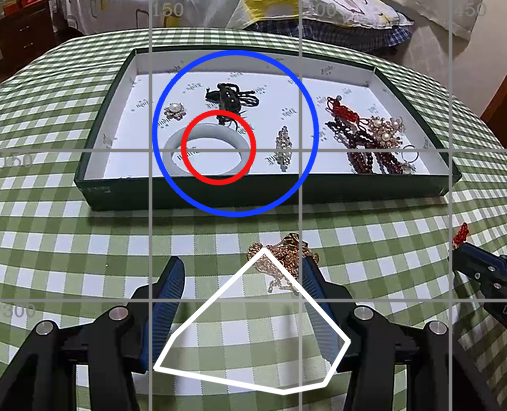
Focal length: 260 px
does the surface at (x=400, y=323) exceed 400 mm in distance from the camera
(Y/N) N
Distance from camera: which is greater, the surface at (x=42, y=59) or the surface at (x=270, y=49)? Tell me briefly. The surface at (x=42, y=59), I'd say.
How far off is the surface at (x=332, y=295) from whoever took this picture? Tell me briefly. About 91 mm from the camera.
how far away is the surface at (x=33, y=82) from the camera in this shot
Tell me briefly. Somewhere near 253 mm.
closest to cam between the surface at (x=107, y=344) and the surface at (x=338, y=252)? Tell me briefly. The surface at (x=107, y=344), it seems.
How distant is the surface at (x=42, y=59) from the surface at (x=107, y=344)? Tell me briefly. About 577 mm.
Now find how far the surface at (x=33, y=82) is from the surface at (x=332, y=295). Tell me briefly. About 442 mm apart.
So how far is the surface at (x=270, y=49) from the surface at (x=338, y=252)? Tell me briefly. That's roughly 250 mm.
